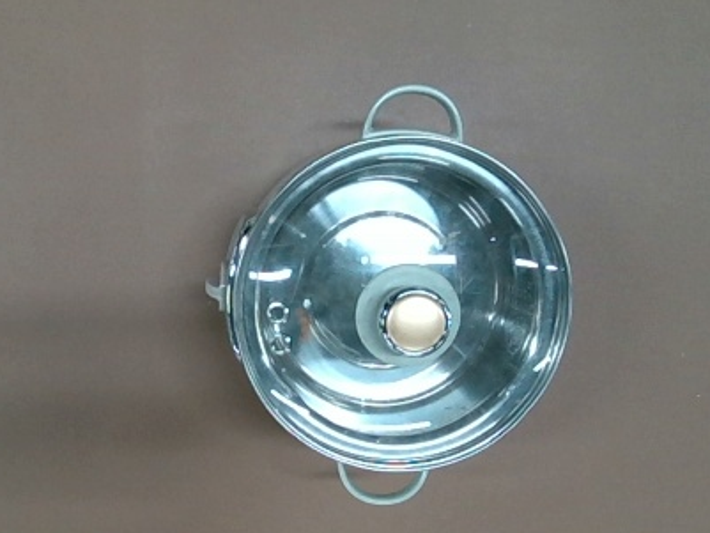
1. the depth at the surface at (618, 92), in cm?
approx. 62.3 cm
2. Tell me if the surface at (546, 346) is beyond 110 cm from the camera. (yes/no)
no
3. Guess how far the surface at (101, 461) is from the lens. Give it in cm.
approx. 60.6 cm
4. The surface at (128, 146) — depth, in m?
approx. 0.585 m
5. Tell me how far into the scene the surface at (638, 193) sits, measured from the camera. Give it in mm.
approx. 633 mm
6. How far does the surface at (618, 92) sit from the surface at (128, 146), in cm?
approx. 42.7 cm
